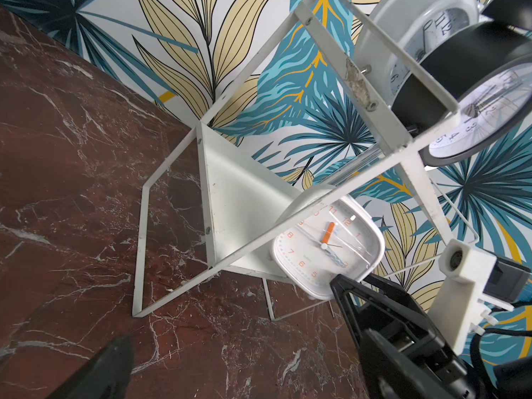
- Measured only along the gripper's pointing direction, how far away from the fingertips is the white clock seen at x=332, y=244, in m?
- Around 0.125 metres
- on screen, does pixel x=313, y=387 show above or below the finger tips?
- Below
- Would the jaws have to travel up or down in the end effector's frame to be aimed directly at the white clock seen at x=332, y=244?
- Down
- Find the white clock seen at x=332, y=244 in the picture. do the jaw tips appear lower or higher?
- Lower
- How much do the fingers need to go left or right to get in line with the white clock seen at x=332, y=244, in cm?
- 8.3 centimetres right
